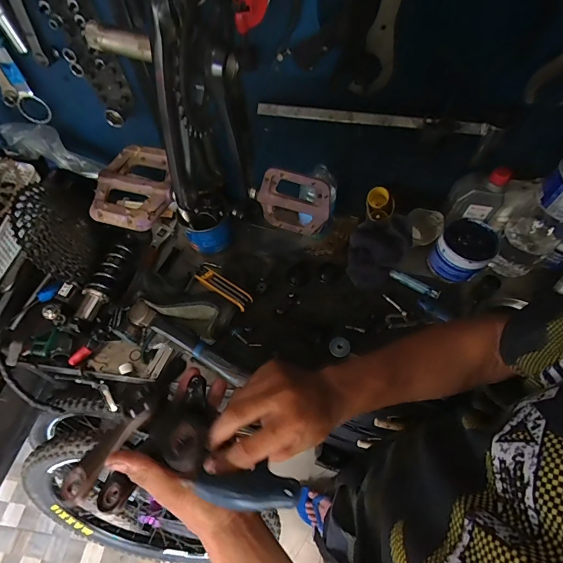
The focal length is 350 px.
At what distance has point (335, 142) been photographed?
2.102 ft

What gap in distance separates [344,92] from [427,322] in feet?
1.415

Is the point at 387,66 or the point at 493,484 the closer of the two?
the point at 493,484

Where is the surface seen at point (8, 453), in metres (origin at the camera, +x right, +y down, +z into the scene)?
(-0.611, 0.384, 0.784)

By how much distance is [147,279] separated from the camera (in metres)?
0.673

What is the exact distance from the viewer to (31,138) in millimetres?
671

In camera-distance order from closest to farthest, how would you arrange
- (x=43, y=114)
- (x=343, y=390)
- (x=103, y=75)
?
(x=343, y=390), (x=103, y=75), (x=43, y=114)

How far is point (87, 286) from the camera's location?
66.9 cm

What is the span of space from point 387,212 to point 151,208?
0.490 meters

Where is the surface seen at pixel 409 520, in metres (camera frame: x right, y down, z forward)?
(0.111, 0.208, 0.304)

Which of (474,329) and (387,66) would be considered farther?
(387,66)

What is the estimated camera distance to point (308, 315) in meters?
0.670

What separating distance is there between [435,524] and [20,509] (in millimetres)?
1578

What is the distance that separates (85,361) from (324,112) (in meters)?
0.611

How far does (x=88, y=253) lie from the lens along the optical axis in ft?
2.257

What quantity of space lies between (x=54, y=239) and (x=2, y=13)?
1.101 ft

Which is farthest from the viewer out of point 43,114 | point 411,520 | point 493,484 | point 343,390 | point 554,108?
point 43,114

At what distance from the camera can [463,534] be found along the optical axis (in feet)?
0.769

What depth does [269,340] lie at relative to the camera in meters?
0.644

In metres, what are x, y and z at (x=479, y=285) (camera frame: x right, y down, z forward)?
(0.364, 0.006, 0.643)

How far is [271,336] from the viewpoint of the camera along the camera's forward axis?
0.647m

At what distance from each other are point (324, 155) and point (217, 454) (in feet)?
1.824

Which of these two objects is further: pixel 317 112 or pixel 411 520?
pixel 317 112
